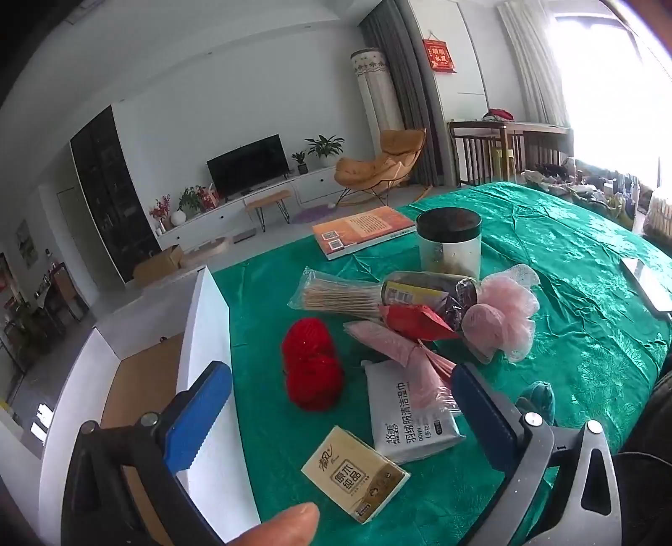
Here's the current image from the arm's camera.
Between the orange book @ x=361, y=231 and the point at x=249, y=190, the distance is 100.7 in.
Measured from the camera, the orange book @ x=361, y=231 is 21.9 in away.
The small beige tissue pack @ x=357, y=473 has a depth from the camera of 6.4 in.
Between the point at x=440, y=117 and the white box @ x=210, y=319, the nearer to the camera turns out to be the white box @ x=210, y=319.
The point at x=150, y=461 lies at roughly 1.7 in from the camera.
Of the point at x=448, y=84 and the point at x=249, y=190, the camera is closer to the point at x=448, y=84.
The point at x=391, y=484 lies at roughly 5.8 in from the camera.
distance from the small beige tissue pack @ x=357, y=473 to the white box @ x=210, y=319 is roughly 11.1 in
